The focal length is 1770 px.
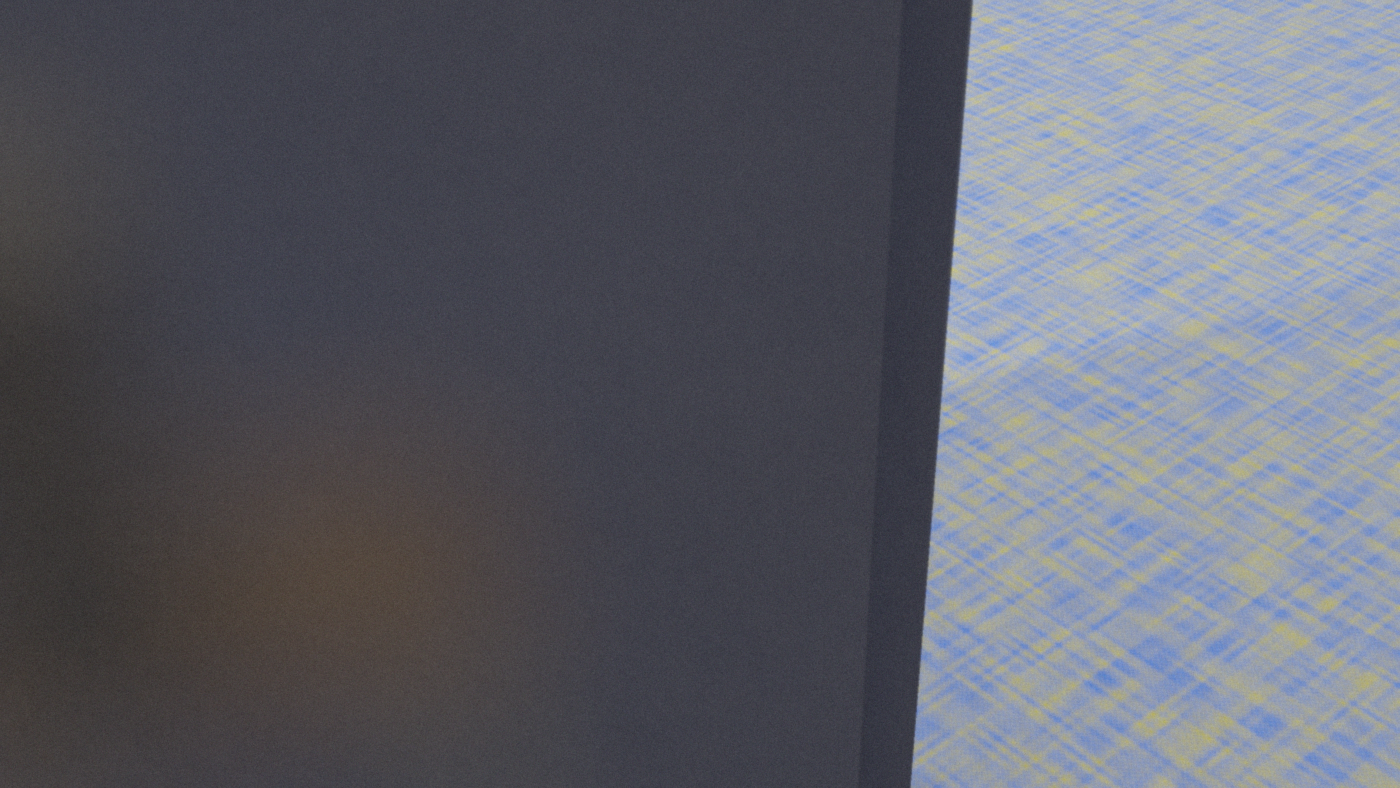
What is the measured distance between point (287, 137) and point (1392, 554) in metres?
0.671

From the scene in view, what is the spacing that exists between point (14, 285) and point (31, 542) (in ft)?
0.112

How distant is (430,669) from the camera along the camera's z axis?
20.5 centimetres

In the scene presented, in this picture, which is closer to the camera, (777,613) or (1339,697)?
(777,613)

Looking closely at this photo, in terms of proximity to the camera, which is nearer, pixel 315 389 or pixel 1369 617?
pixel 315 389

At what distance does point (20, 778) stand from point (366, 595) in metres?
0.057

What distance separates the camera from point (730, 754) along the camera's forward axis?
0.686 feet

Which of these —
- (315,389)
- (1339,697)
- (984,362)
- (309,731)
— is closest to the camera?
(315,389)

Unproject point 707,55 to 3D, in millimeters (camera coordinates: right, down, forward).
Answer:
(1, -31, 160)

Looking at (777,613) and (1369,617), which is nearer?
(777,613)

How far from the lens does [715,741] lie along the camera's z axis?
208 millimetres

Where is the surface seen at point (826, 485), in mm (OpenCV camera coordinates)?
(13, 10, 186)

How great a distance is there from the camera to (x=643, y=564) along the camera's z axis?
7.63 inches

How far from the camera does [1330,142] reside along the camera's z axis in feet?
3.500

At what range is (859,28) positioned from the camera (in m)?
0.157

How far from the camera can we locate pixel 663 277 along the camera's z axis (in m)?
0.173

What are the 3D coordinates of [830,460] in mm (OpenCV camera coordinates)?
(14, 7, 184)

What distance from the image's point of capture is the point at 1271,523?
0.763 m

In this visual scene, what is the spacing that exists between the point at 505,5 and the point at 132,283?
0.050 metres

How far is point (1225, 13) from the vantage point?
4.054 feet

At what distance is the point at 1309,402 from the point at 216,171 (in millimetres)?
748

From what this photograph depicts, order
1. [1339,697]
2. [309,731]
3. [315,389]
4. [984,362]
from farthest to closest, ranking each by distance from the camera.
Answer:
[984,362], [1339,697], [309,731], [315,389]

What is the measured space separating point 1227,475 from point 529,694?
63.9cm
